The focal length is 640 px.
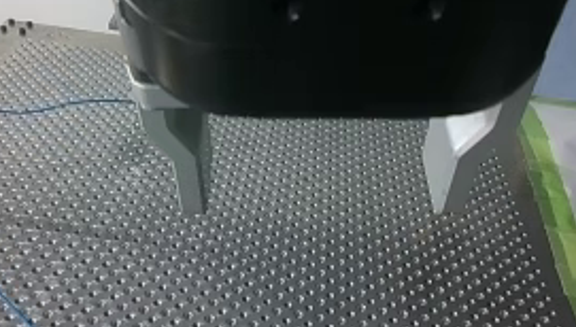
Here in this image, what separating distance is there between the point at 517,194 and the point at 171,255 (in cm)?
44.1

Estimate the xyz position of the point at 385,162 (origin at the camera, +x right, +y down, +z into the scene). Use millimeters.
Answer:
(127, -1, 839)

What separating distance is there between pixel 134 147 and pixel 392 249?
13.26 inches

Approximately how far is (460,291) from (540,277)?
101mm

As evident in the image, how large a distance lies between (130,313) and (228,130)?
33.4cm

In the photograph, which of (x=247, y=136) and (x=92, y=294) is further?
(x=247, y=136)

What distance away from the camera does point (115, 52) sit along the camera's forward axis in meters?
1.01

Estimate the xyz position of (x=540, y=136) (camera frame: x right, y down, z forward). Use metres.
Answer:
(0.366, -0.038, 0.946)

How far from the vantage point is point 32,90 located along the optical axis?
0.88m

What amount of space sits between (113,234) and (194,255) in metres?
0.09

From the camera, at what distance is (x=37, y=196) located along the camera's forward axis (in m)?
0.69

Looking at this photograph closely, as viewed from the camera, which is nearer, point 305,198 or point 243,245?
point 243,245

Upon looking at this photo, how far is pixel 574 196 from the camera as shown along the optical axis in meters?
0.83

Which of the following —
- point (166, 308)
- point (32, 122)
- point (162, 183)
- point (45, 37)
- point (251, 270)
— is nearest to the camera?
point (166, 308)

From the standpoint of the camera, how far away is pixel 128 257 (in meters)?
0.64

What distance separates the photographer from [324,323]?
597 mm

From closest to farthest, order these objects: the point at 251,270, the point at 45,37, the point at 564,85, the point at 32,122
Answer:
1. the point at 251,270
2. the point at 32,122
3. the point at 45,37
4. the point at 564,85

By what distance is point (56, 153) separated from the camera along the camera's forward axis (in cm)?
76.4

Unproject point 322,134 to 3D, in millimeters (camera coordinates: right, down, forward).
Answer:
(46, -39, 876)

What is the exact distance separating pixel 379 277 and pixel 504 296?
0.418ft

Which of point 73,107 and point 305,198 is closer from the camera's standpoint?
point 305,198

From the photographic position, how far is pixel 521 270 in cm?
69.6

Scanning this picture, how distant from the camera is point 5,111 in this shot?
2.674ft
